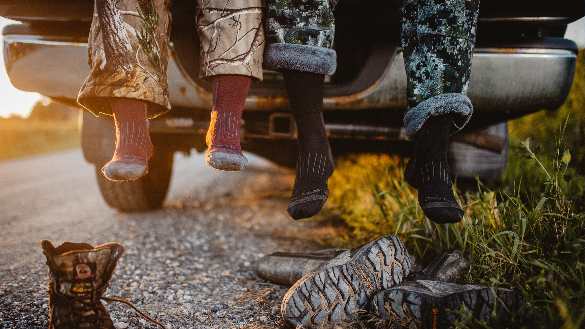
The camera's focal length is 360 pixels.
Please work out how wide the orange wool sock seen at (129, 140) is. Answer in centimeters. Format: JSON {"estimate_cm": 8.4}
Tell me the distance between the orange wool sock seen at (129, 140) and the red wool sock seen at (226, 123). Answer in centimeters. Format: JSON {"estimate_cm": 22.9}
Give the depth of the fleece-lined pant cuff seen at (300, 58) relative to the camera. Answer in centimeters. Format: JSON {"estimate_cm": 86.0}
